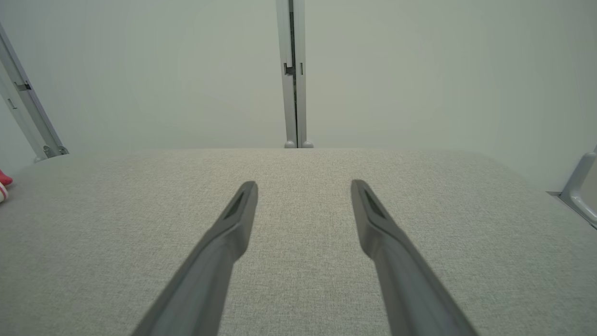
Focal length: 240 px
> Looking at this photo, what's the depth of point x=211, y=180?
about 38.9 centimetres
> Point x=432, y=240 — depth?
about 26.7 centimetres
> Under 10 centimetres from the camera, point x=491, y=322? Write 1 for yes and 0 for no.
0
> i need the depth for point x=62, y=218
about 31.9 centimetres
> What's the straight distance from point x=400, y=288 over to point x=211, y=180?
about 36.6 centimetres
